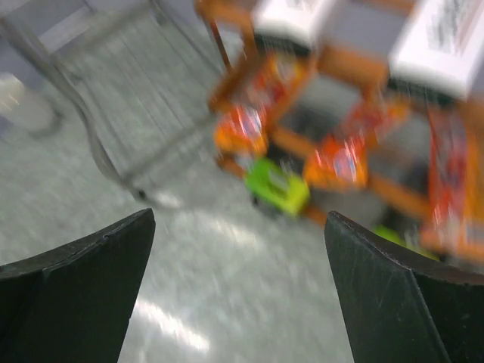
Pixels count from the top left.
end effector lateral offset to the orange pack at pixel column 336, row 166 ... 10.8 cm to the right
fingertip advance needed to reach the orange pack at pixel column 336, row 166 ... 15.4 cm
